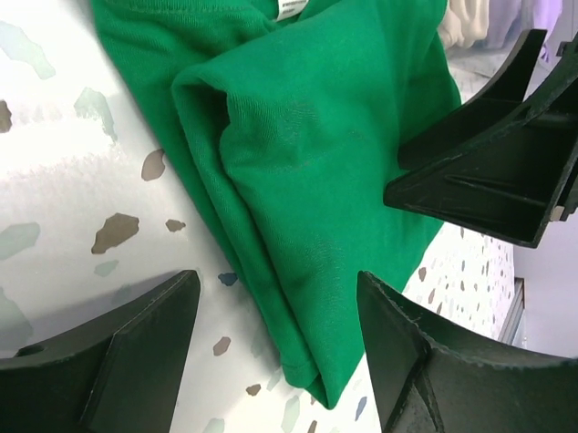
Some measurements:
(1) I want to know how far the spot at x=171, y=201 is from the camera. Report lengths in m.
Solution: 0.145
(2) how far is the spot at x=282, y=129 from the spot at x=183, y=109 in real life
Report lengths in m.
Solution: 0.037
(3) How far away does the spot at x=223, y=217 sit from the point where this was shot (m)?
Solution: 0.145
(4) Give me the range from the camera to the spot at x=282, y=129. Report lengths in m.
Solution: 0.139
